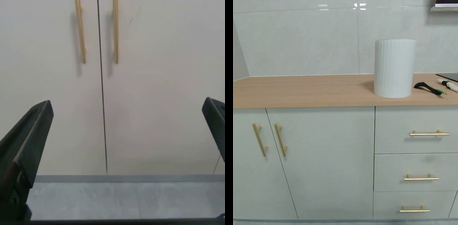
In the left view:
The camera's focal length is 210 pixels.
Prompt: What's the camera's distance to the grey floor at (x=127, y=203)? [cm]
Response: 77.7

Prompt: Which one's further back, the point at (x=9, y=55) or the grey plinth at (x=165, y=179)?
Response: grey plinth at (x=165, y=179)

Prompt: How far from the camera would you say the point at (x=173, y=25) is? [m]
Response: 0.477

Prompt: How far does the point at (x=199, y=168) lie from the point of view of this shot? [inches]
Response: 29.4

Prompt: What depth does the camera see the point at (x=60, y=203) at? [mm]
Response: 785

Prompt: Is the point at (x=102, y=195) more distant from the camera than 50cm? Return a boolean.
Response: True

